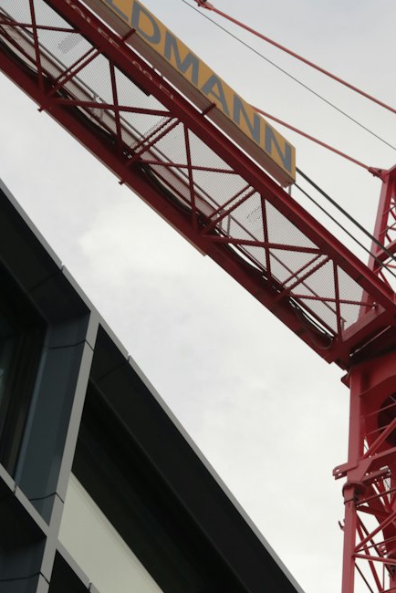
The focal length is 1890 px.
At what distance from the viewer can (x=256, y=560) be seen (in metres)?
19.5

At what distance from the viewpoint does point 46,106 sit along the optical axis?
39.7 meters

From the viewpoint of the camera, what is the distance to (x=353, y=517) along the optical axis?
4110 cm

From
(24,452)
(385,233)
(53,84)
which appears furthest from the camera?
(385,233)

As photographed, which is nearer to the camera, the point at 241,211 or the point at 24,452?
the point at 24,452

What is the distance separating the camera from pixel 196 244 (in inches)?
1628

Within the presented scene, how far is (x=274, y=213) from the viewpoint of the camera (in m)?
41.3

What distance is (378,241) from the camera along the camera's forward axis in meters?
45.7

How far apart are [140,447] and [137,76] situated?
827 inches

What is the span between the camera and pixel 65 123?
3999 centimetres

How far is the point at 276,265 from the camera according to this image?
139 ft

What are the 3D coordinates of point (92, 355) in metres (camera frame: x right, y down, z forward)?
(-1.01, 0.57, 18.08)

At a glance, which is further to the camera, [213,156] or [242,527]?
[213,156]

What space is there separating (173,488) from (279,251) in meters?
23.3

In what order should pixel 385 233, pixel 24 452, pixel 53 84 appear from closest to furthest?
pixel 24 452, pixel 53 84, pixel 385 233

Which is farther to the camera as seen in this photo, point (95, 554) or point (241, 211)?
point (241, 211)

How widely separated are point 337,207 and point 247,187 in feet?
9.66

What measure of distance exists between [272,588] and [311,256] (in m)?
23.0

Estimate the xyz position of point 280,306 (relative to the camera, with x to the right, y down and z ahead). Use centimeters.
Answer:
(186, 24, 4268)

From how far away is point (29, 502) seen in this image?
1649 centimetres

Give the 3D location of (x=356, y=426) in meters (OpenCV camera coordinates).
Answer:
(3.61, 2.97, 43.22)

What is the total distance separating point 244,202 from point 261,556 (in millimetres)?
21998

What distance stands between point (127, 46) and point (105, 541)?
859 inches
